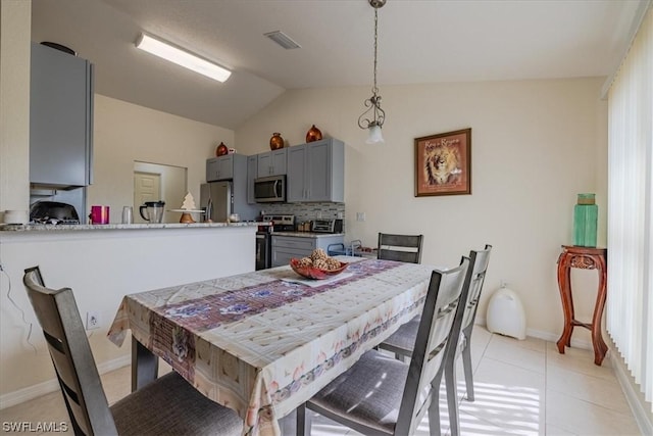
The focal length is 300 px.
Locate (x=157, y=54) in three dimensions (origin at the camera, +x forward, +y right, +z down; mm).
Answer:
(3416, -1955, -1890)

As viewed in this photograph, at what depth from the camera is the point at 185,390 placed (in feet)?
3.61

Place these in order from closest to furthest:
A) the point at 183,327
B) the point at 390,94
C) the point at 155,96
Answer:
the point at 183,327 < the point at 390,94 < the point at 155,96

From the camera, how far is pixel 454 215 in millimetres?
3221

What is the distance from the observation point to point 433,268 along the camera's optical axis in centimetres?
213

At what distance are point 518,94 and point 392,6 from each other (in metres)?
1.55

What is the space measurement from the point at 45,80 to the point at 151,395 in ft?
8.72

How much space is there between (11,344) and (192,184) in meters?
3.73

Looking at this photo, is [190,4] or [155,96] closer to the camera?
[190,4]

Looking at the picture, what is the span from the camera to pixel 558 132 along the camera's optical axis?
2676 millimetres

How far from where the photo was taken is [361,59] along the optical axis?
3139mm

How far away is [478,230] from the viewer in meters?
3.09

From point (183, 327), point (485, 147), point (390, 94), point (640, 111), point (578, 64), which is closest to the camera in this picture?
point (183, 327)

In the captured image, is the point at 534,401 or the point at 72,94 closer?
the point at 534,401

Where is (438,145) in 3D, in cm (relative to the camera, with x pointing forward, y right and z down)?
(329, 125, -81)

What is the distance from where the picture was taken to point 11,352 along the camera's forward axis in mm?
1770

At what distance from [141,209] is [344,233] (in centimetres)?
247

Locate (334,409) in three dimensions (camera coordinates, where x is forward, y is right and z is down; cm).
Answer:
(111, 3, 72)

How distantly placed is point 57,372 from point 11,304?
1534 millimetres

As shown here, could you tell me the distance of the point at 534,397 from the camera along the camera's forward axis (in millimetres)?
1904

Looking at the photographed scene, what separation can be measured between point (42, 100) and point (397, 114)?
337 centimetres

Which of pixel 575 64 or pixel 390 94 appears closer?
pixel 575 64

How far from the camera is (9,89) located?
189 centimetres
